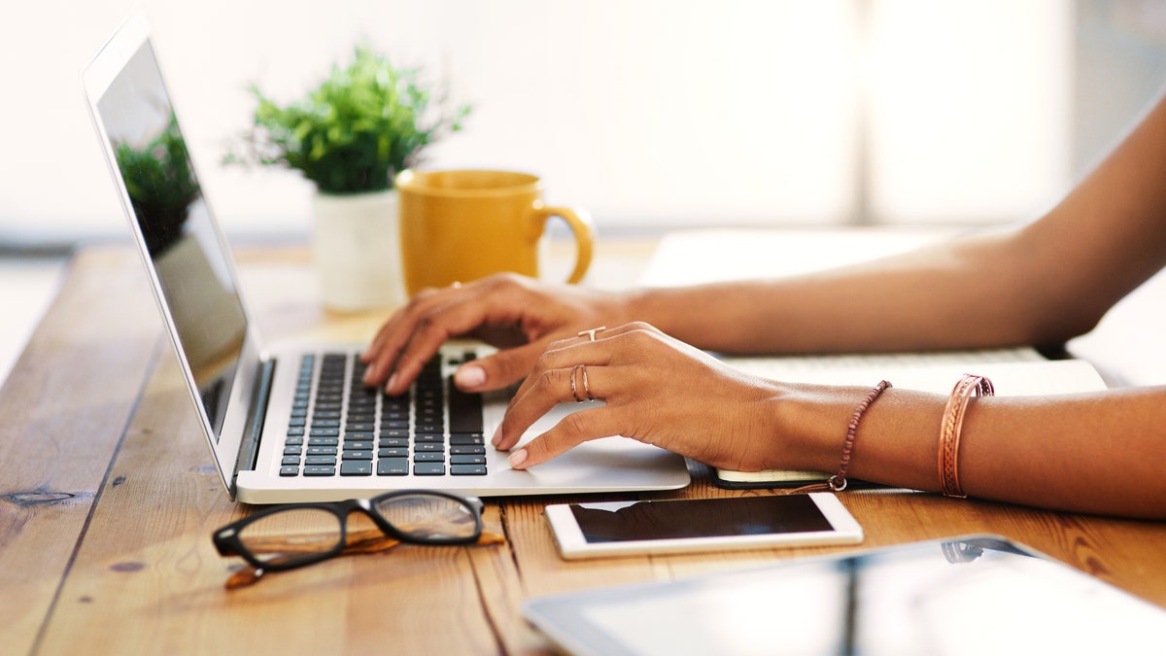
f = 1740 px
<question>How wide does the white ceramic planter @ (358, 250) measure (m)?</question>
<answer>0.058</answer>
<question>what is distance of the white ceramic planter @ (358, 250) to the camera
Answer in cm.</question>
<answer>115.0</answer>
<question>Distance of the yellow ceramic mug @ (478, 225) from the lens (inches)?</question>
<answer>42.9</answer>
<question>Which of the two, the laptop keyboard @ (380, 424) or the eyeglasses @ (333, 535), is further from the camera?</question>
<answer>laptop keyboard</answer>
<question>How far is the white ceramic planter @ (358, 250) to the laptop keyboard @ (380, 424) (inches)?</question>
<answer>10.9</answer>
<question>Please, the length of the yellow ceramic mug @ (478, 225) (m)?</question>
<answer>0.121</answer>
